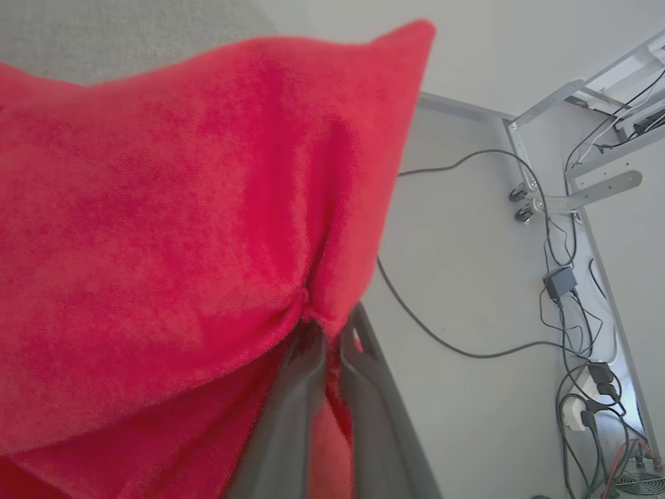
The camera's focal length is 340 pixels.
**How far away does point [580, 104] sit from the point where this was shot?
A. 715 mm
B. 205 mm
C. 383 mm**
A

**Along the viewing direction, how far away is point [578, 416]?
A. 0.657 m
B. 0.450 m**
B

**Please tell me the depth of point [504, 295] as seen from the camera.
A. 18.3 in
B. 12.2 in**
A

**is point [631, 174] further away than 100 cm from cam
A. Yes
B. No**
B

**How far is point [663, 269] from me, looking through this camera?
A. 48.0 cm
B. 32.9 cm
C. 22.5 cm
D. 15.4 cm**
A

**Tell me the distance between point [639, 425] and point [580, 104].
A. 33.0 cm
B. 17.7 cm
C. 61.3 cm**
C

